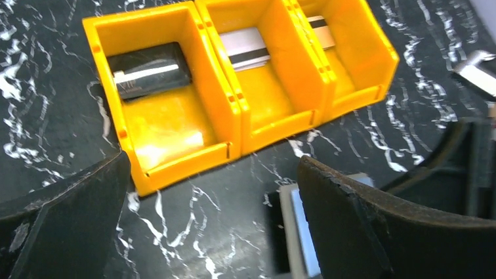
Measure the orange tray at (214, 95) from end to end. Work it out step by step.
Real size ≈ 18.0 cm
Endpoints: (143, 9), (194, 173)
Size in the image = sqrt((194 - 143)^2 + (173 - 9)^2) = 172 px
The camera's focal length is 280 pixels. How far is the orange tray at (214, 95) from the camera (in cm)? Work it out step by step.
Distance from the camera = focal length * real size / size in the image = 280 * 18.0 / 172 = 29.3 cm
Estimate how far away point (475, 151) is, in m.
0.195
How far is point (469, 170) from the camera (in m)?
0.198
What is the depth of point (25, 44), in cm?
33.2
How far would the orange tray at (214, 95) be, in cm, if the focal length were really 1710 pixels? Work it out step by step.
Distance from the camera = focal length * real size / size in the image = 1710 * 18.0 / 172 = 179.0 cm
